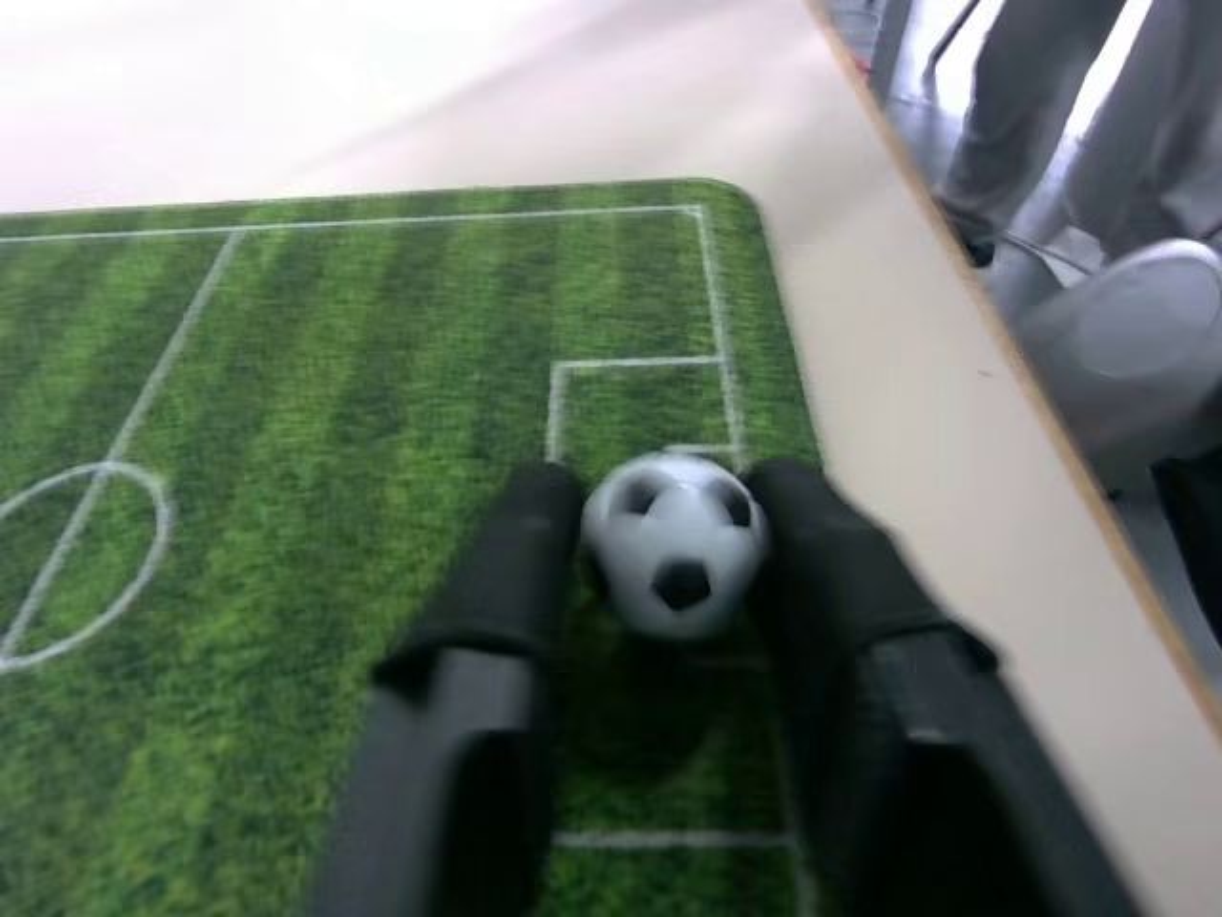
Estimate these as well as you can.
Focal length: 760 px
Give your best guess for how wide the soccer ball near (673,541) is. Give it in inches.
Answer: Approximately 0.9in.
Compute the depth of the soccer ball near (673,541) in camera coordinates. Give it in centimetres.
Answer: Approximately 8.3cm.
